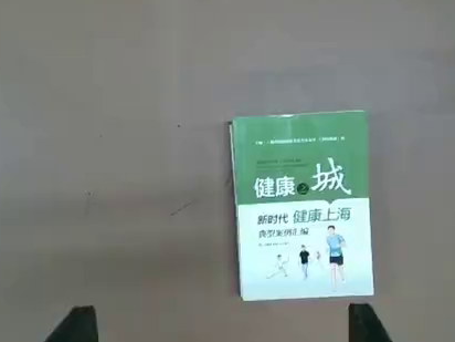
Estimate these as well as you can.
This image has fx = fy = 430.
The Euclidean distance from the gripper fingertips to the book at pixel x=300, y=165 is 409 millimeters.
